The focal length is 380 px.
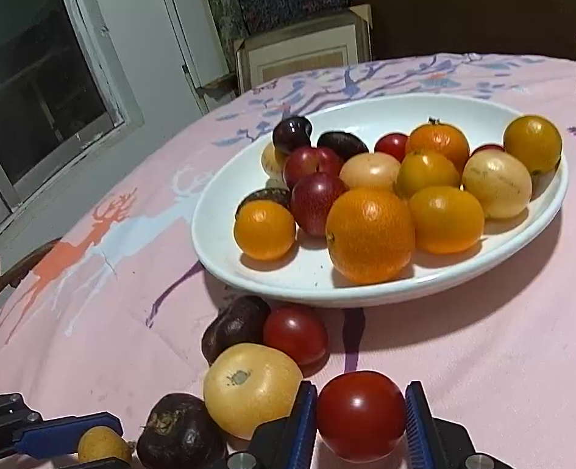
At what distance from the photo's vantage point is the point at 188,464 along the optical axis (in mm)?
130

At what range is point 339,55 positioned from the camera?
1334 mm

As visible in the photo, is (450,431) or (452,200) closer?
(450,431)

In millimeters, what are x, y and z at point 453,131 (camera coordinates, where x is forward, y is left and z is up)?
(226, -105, 72)

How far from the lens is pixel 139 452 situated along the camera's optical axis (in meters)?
0.144

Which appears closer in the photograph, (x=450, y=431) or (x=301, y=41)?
(x=450, y=431)

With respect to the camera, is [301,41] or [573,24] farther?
[301,41]

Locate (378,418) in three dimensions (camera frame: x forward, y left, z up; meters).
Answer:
(0.104, -0.027, -0.056)

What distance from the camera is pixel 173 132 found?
1.520 meters

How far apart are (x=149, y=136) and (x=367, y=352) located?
58.63 inches

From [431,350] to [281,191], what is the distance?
149 millimetres

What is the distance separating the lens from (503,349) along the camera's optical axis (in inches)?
5.40

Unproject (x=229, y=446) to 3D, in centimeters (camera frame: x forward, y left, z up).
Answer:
(14.7, 3.0, -9.1)

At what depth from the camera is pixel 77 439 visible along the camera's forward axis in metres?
0.143

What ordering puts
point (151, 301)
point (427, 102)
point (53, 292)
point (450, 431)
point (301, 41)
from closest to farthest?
1. point (450, 431)
2. point (151, 301)
3. point (427, 102)
4. point (53, 292)
5. point (301, 41)

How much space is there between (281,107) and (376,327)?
449 mm

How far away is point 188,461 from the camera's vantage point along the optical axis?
0.130m

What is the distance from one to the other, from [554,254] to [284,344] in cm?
15.2

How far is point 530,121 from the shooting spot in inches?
7.09

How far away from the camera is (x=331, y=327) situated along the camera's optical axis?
0.607 feet

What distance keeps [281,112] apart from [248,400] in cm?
46.2

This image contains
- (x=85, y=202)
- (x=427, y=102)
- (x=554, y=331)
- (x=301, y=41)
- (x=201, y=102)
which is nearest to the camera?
(x=554, y=331)

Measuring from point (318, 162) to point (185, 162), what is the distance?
0.260 m
